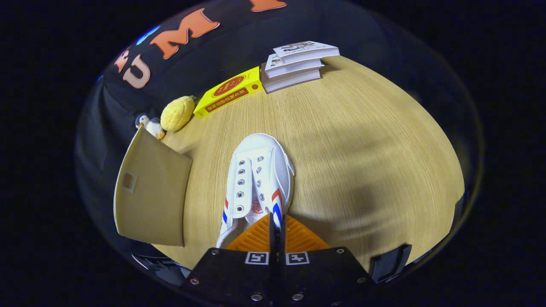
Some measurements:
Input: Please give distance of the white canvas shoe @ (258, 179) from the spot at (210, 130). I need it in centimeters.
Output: 28 centimeters.
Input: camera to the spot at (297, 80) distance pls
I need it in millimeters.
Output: 317 millimeters.
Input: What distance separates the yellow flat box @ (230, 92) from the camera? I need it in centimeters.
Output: 37 centimeters.
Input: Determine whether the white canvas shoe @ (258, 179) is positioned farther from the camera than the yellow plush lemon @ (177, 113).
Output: No.
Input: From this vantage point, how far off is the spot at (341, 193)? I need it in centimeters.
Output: 15 centimeters.
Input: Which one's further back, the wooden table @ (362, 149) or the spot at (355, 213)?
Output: The wooden table @ (362, 149).
